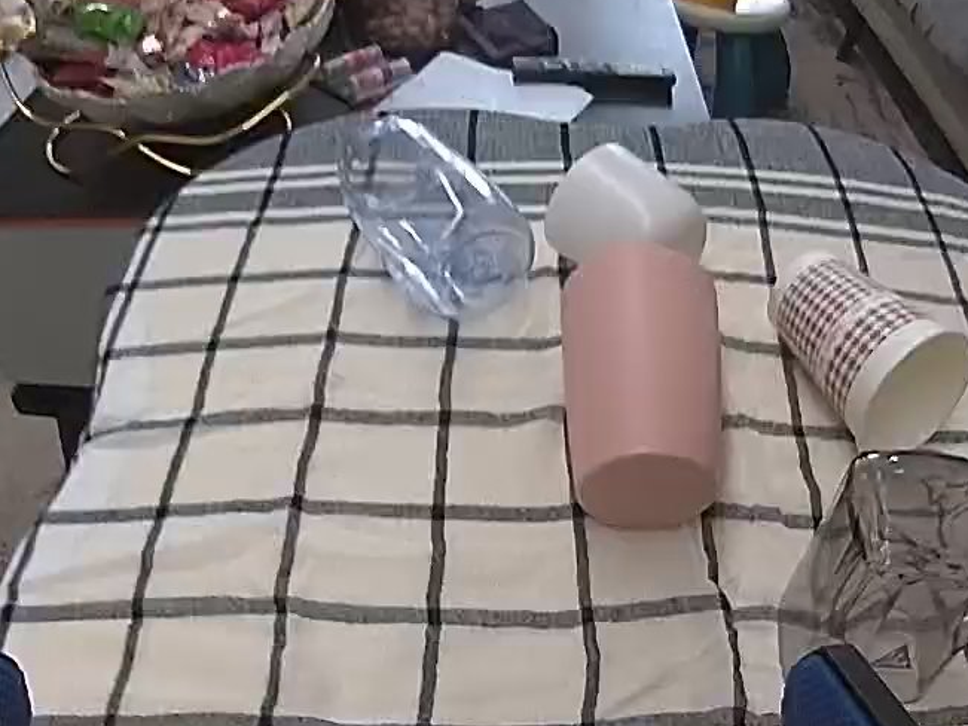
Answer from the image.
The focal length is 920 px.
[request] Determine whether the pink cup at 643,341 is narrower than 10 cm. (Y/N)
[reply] Y
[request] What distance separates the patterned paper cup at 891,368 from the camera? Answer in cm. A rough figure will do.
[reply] Depth: 35 cm.
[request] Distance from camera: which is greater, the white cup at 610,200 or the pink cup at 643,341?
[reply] The more distant is the white cup.
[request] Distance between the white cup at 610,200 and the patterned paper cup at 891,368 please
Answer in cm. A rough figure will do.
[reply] 16 cm or so.
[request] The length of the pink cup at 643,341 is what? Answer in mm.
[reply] I'd put the pink cup at 643,341 at 124 mm.
